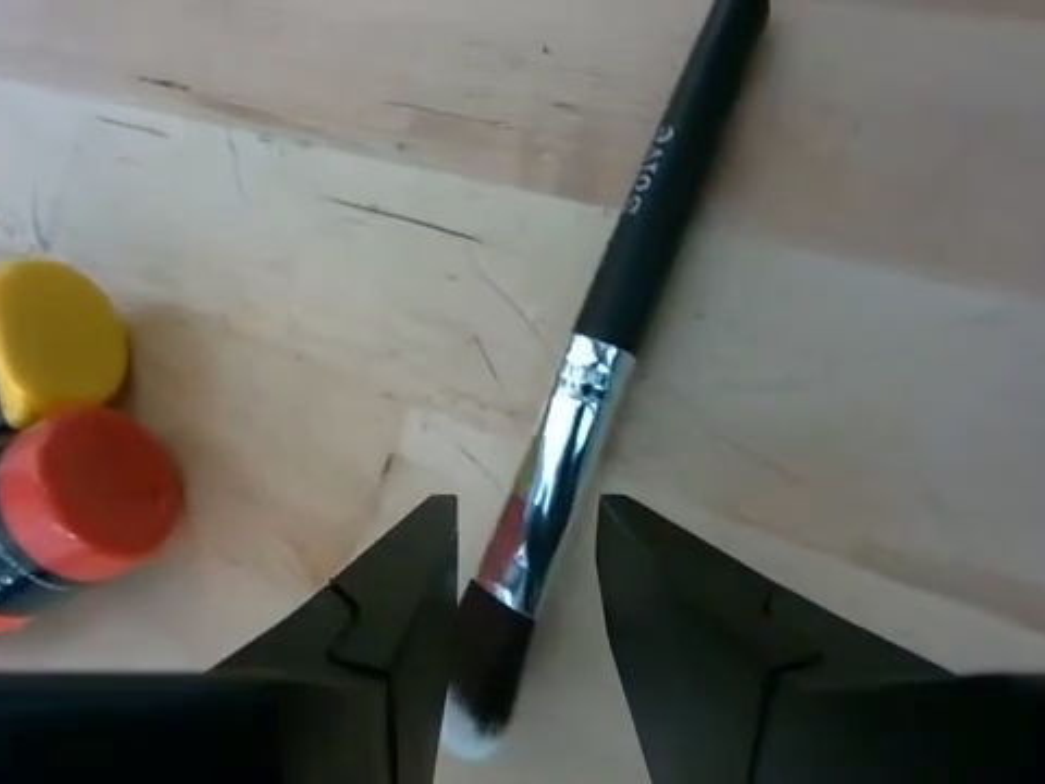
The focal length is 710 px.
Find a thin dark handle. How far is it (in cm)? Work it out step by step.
Position in the image: (643, 249)
Opposite edges: (648, 157), (704, 180)
Span in the image = √((704 − 648)² + (180 − 157)²) = 61 px
Physical span ≈ 1.0 cm
Distance from the camera = focal length × physical span / span in the image = 710 × 1.0 / 61 = 11.6 cm
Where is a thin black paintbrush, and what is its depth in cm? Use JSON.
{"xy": [501, 597], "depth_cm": 11.4}
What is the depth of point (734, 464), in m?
0.116
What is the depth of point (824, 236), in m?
0.116
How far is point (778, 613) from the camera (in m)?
0.068
